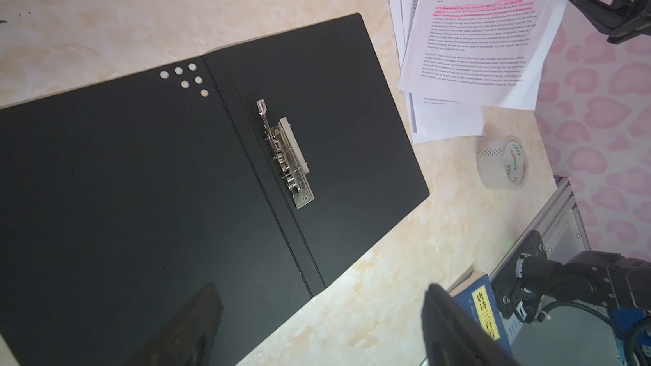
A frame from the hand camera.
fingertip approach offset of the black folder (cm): 14.8
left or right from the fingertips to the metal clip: left
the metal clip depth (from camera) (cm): 32.5
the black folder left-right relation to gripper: left
